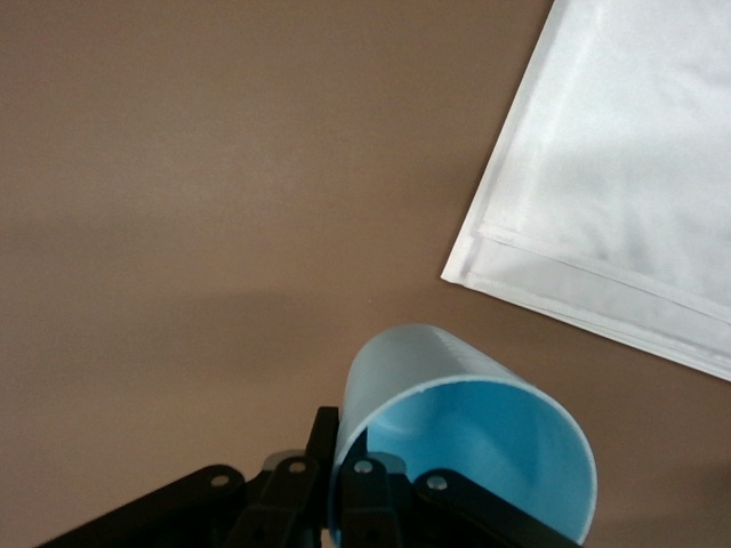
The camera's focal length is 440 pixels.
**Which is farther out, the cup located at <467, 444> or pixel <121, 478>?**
Pixel <121, 478> lies farther out.

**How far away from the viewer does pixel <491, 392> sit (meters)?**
Its depth is about 0.195 meters.

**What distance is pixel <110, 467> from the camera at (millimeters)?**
Maybe 377 millimeters.

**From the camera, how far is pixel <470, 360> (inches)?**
Close to 6.1 inches.

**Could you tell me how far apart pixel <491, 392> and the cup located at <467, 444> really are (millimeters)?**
It's about 26 millimeters.

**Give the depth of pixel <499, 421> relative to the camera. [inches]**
Close to 7.4 inches.

